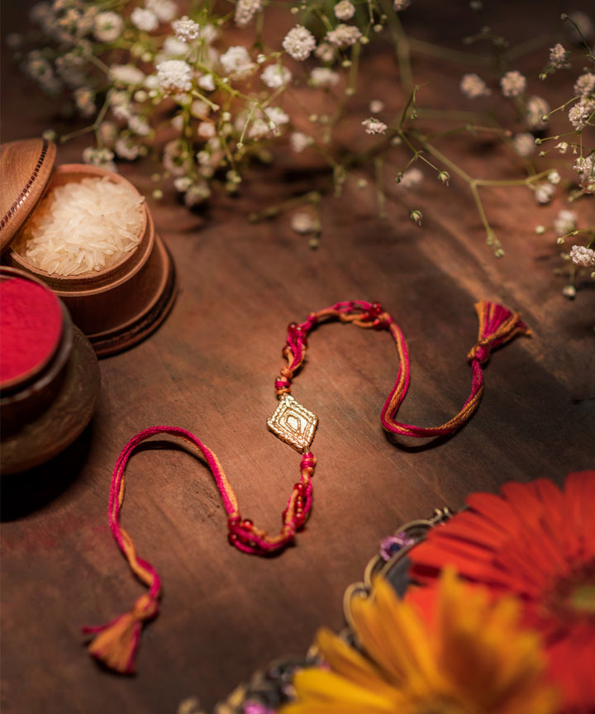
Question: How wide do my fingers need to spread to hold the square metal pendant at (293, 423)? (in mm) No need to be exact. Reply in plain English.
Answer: To grasp the square metal pendant at (293, 423), the gripper must open about 20 mm.

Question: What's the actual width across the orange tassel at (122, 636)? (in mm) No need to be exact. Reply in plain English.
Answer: The width across the orange tassel at (122, 636) works out to 17 mm.

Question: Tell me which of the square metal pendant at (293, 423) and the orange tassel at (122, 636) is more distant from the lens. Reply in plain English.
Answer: Between the square metal pendant at (293, 423) and the orange tassel at (122, 636), the more distant from the lens is the square metal pendant.

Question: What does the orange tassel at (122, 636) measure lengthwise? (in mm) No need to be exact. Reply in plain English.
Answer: Physically, the orange tassel at (122, 636) is about 26 mm in length.

